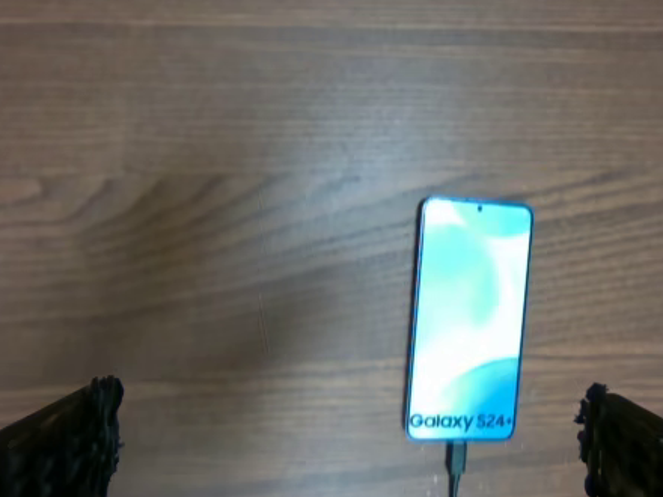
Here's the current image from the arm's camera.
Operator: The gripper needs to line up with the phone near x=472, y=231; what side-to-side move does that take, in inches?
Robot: Right by 3 inches.
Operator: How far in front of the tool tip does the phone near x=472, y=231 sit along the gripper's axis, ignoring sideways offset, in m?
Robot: 0.21 metres.
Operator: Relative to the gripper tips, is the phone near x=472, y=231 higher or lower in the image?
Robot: Higher.
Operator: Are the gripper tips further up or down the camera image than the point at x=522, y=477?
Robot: Up.
